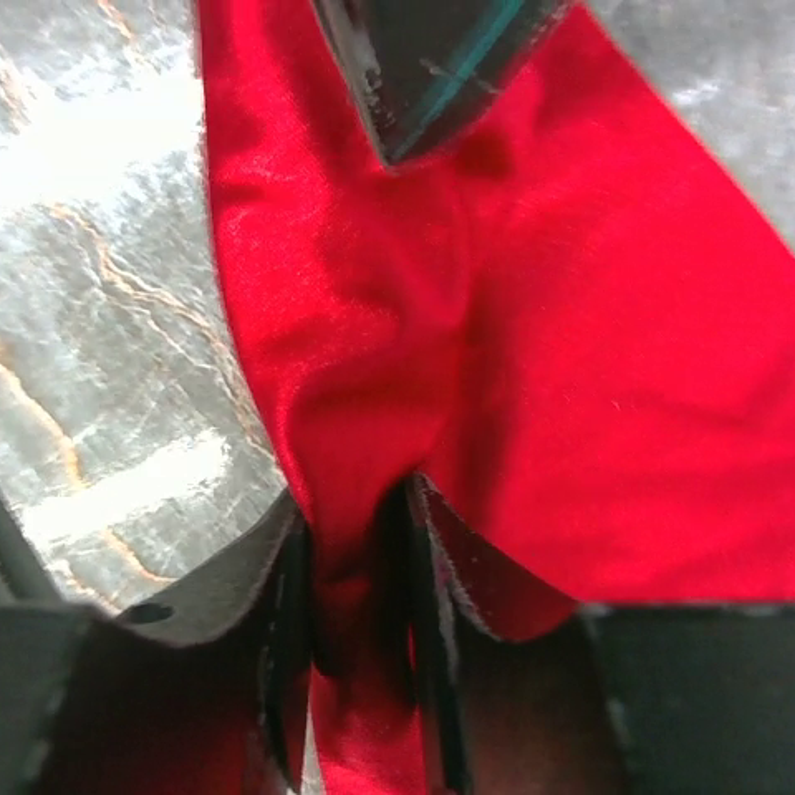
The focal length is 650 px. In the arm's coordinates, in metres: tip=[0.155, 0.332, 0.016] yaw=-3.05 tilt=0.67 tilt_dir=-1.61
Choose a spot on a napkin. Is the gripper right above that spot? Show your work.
Napkin: at (588, 332)
Going straight down, the gripper lands at: (361, 489)
Gap right in the image ≈ 0.053 m
Gap up in the image ≈ 0.035 m
Image right, in the arm's axes = (cos(yaw), sin(yaw)) = (cos(-3.05), sin(-3.05)) = (-0.996, -0.091)
Image up, in the arm's axes = (-sin(yaw), cos(yaw)) = (0.091, -0.996)
Move = gap right × image right + gap up × image up = 0.053 × (-0.996, -0.091) + 0.035 × (0.091, -0.996) = (-0.050, -0.040) m
New position = tip + move = (0.155, 0.332) + (-0.050, -0.040) = (0.105, 0.292) m
Length of the move = √((-0.050)² + (-0.040)²) = 0.064 m
Lined up (within 0.02 m)? 0.064 ≥ 0.02, so no
